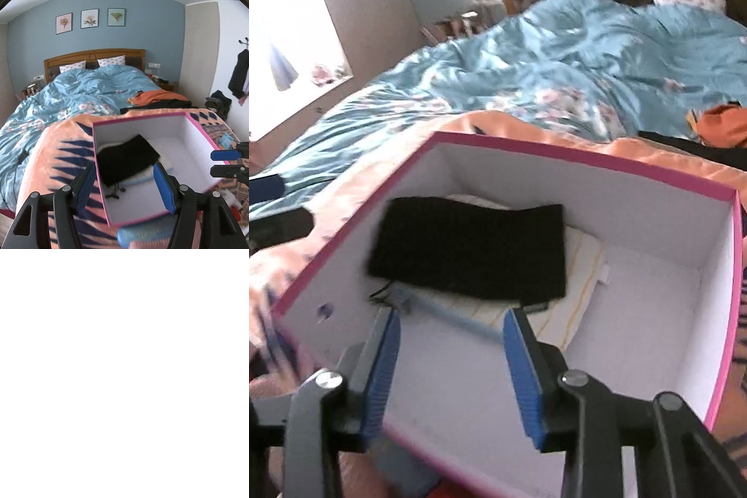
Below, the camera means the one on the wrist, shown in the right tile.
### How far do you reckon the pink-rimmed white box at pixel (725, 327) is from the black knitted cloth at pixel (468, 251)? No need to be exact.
22 centimeters.

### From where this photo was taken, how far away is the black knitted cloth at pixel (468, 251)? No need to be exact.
30 centimeters.

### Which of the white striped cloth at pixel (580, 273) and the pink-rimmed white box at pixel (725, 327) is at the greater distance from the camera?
The white striped cloth.

